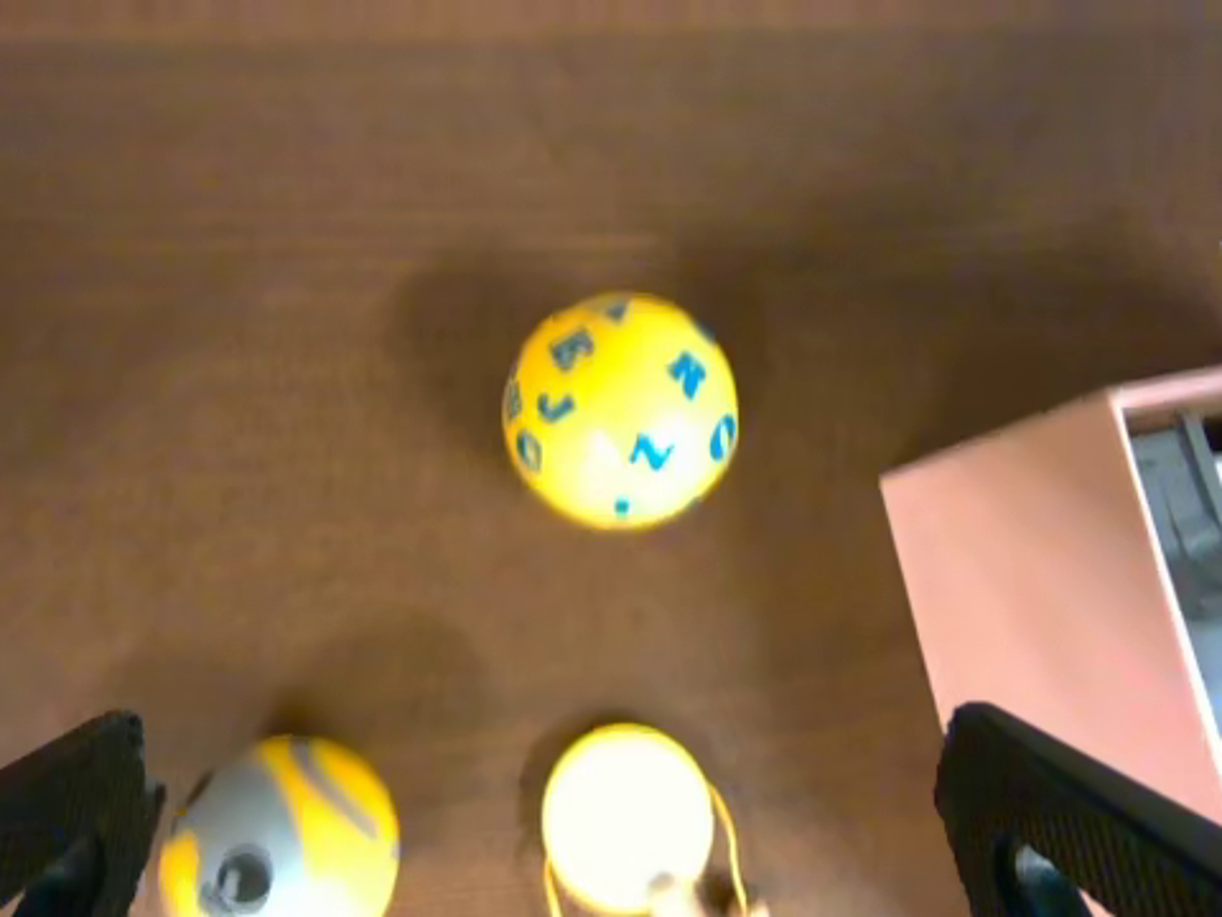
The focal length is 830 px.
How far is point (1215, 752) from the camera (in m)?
0.17
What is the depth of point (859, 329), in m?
0.29
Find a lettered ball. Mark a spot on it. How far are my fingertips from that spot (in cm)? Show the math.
Where the fingertips would meet: at (546, 753), depth ≈ 9.5 cm
Lettered ball: at (617, 403), depth ≈ 21.5 cm
Ahead = object depth - fingertip depth = 21.5 - 9.5 = 12.0 cm
Right of the fingertips ≈ 1.7 cm
Down from the fingertips ≈ -4.8 cm
Straight-line distance = sqrt(ahead^2 + right^2 + down^2) = sqrt(12.0^2 + 1.7^2 + (-4.8)^2) = 13.0 cm
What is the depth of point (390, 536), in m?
0.26
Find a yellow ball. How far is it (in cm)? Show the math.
Position in the image: (283, 841)
Opposite edges: (174, 826), (398, 826)
Size in pixels = 398 - 174 = 224 px
Physical size ≈ 5.5 cm
Depth = focal length * physical size / size in pixels = 830 * 5.5 / 224 = 20.4 cm
